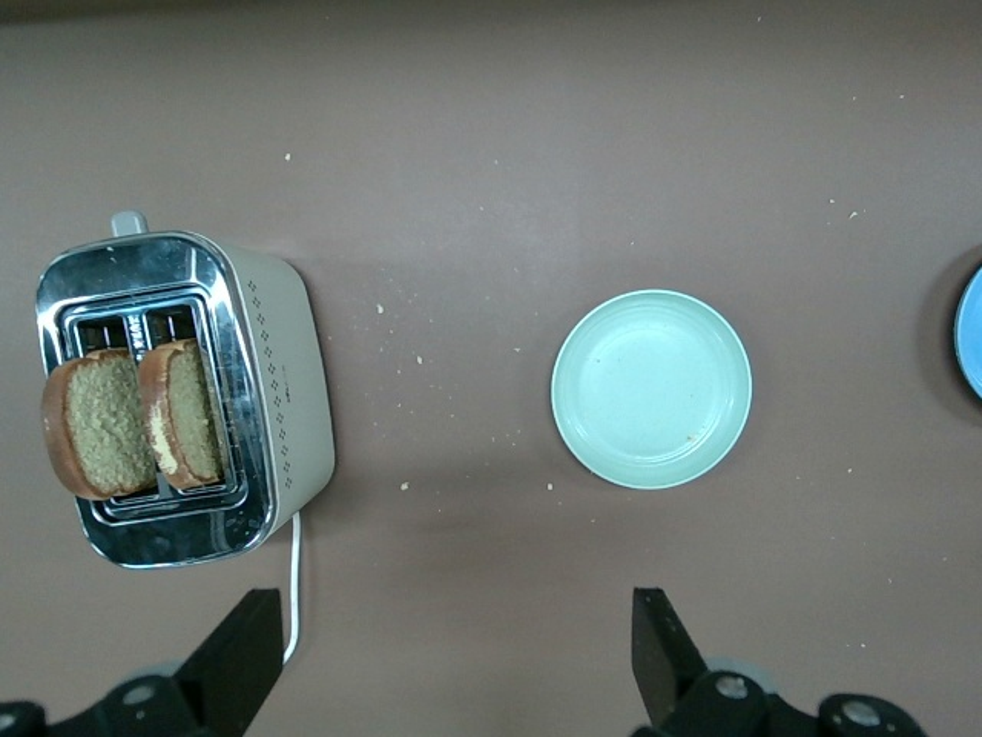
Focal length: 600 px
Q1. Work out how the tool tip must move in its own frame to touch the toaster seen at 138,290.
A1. Left: 0.245 m / up: 0.099 m / forward: 0.267 m

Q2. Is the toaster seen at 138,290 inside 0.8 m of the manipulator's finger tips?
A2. Yes

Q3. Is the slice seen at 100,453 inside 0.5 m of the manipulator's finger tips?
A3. Yes

